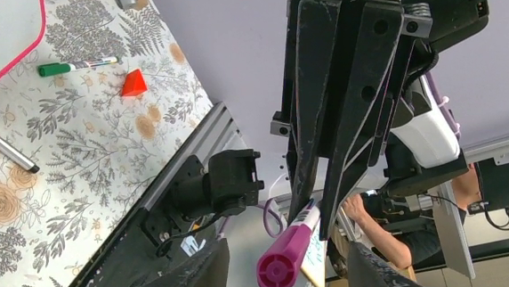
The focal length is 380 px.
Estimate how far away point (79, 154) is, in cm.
46.8
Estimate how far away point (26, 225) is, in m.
0.387
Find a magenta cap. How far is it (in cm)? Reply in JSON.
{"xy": [279, 262], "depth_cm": 11.0}
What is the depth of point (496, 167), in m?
0.968
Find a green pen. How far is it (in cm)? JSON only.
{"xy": [49, 69], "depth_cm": 45.1}
